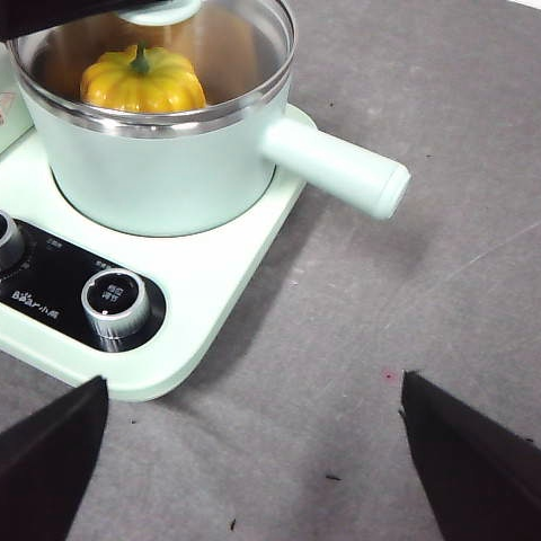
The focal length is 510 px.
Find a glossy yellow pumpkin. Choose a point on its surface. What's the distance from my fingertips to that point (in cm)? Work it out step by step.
Where the fingertips would meet: at (257, 390), depth ≈ 12.3 cm
Glossy yellow pumpkin: at (138, 79), depth ≈ 32.1 cm
Forward = object depth - fingertip depth = 32.1 - 12.3 = 19.8 cm
Right of the fingertips ≈ -7.4 cm
Down from the fingertips ≈ -14.9 cm
Total distance = √(forward² + right² + down²) = √(19.8² + (-7.4)² + (-14.9)²) = 25.9 cm
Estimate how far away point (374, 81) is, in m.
0.512
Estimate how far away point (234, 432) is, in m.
0.305
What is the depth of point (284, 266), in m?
0.377
